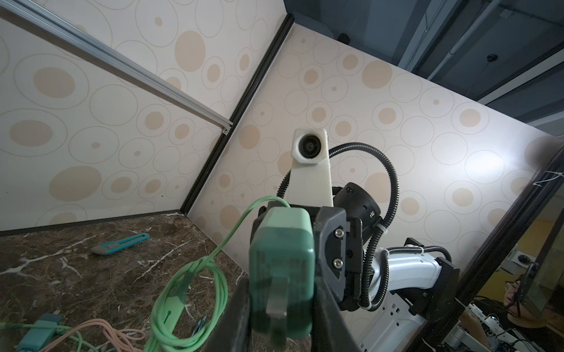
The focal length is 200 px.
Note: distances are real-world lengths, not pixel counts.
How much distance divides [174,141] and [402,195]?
839 mm

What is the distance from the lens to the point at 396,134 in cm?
72.2

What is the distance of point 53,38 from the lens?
363mm

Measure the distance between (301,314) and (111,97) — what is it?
0.634 meters

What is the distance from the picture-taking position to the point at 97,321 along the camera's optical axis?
32.2 centimetres

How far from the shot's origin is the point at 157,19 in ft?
1.553

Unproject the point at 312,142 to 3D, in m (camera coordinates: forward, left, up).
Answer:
(0.194, -0.033, 0.031)

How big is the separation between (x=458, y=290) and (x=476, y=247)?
0.143 meters

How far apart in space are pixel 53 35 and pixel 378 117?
877 millimetres

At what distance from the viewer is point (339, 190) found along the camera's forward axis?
0.989 feet

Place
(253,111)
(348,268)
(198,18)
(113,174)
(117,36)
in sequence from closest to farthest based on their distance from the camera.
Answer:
(348,268), (117,36), (198,18), (113,174), (253,111)

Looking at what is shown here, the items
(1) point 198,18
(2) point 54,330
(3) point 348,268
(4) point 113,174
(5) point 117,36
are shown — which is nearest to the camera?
(3) point 348,268

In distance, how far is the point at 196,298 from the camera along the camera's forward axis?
1.796ft

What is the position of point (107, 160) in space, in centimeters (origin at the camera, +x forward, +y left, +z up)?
(55.7, 48.7, 4.0)

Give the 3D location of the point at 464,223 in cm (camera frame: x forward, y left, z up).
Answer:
(65.1, -61.2, -14.6)

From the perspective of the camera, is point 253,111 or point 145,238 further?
point 253,111

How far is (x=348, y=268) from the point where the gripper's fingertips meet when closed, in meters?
0.111

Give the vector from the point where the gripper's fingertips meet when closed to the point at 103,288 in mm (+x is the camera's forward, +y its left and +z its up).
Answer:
(343, 389, -184)

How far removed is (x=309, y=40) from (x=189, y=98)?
55.4cm

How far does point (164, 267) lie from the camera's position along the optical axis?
0.578m

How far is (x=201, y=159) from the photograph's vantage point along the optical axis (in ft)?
2.905

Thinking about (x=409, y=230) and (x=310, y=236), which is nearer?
(x=310, y=236)

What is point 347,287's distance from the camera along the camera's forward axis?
0.182 metres

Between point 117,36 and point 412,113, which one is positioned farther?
point 412,113

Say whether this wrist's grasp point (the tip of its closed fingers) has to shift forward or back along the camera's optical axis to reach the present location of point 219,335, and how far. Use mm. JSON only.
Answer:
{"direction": "back", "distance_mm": 34}

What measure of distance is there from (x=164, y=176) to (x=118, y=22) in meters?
0.466

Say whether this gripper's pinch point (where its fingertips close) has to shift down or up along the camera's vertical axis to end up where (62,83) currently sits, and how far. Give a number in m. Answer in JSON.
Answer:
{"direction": "up", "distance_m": 0.229}
